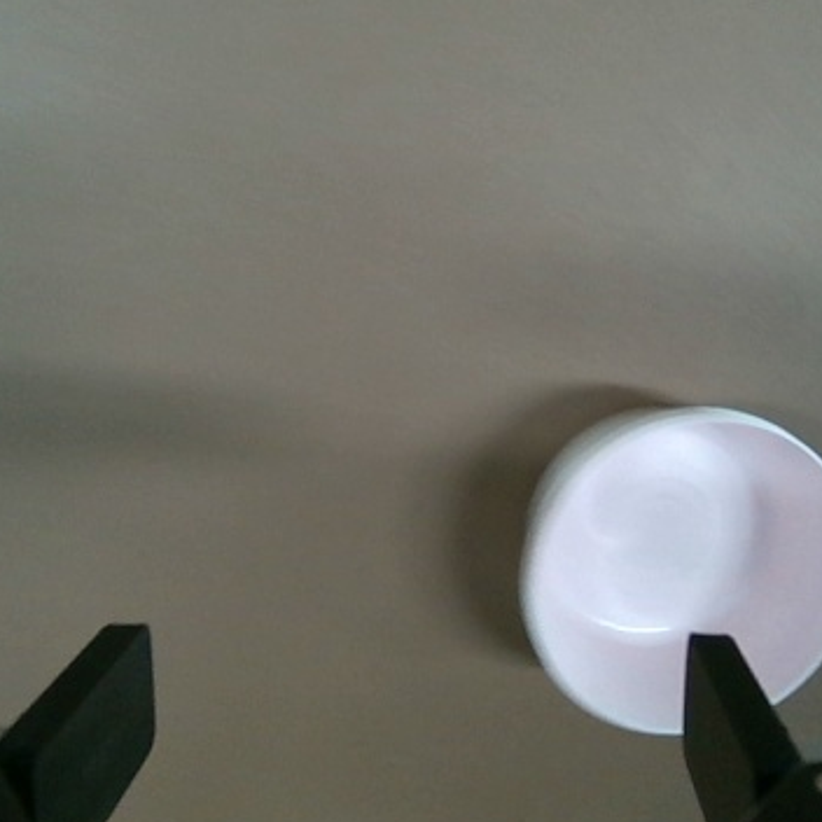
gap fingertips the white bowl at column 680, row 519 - 18.8 cm
